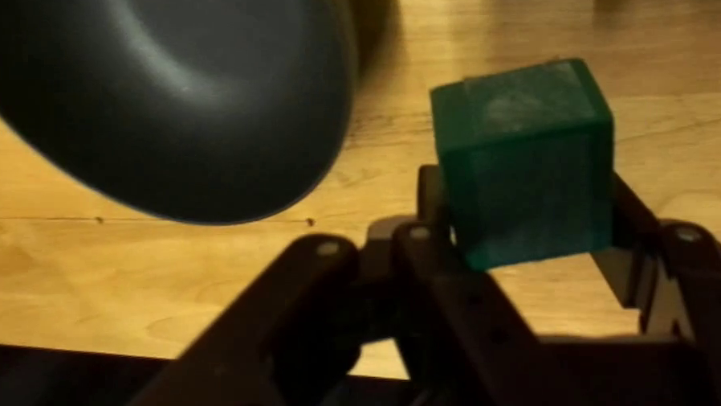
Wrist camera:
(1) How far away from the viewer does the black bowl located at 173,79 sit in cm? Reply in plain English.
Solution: The distance from the camera to the black bowl located at 173,79 is 29.5 centimetres.
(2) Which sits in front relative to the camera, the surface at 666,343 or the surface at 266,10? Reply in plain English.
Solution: Comparing how far the surface at 666,343 and the surface at 266,10 are from the camera, the nearer is the surface at 666,343.
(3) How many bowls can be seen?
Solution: One
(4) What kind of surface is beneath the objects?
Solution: A light wooden surface
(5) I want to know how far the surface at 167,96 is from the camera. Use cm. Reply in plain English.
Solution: The camera sees the surface at 167,96 at a depth of 29.6 centimetres.
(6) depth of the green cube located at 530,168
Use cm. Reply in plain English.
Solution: Measured from the camera, the green cube located at 530,168 is 13.0 centimetres away.
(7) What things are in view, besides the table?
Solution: A green cube, a dark bowl and a black gripper
